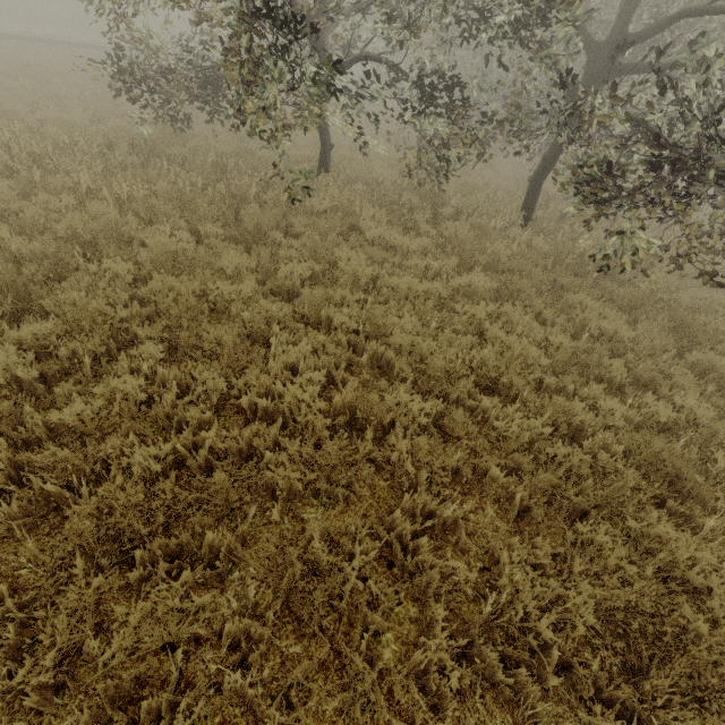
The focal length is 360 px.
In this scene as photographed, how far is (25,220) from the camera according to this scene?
5.98 m

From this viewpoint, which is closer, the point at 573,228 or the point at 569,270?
the point at 569,270

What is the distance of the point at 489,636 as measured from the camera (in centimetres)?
289

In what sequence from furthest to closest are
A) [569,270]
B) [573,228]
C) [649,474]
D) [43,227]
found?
1. [573,228]
2. [569,270]
3. [43,227]
4. [649,474]

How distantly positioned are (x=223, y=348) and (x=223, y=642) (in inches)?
110

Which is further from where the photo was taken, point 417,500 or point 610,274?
point 610,274

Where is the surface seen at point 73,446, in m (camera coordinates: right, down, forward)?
(-2.86, 0.83, 3.58)

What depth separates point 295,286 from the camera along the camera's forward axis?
20.1ft

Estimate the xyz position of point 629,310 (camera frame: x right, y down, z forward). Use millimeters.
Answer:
(5327, -1029, 7238)

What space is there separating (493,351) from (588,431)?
1.50 meters

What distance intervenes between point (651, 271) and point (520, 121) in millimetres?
4528

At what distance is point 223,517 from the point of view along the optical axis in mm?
3285

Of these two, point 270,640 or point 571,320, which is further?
point 571,320

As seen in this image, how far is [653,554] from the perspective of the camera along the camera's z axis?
3637 millimetres

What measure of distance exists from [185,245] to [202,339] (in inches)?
106

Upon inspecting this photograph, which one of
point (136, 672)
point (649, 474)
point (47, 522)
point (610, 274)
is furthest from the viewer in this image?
point (610, 274)

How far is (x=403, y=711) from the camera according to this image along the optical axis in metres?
2.47

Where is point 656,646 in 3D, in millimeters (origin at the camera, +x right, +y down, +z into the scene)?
(2246, 2168, 2770)

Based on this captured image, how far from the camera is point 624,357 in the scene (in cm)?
595

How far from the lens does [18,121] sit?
10.4 metres

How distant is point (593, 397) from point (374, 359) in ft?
10.2

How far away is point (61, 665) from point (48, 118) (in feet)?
48.0

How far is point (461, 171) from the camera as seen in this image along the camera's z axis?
590 inches
